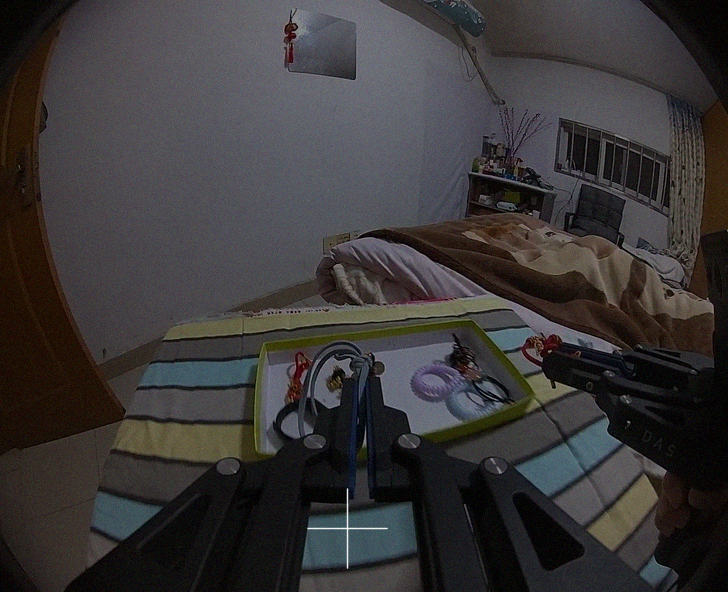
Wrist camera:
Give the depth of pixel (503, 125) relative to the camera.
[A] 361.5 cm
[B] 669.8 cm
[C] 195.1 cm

C

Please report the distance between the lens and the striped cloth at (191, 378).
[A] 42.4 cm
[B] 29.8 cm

B

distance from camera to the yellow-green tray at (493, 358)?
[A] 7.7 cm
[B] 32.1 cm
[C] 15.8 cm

B

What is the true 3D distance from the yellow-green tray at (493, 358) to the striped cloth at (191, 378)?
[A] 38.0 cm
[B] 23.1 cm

A

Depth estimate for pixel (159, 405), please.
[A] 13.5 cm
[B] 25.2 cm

B

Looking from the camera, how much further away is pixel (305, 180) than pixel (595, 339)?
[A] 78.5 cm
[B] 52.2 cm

A

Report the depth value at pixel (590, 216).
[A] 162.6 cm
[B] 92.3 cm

A

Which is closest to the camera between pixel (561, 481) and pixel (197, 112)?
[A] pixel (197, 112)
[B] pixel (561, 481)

B

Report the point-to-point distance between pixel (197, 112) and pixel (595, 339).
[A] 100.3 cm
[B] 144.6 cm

B

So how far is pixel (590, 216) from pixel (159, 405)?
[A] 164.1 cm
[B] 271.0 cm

B

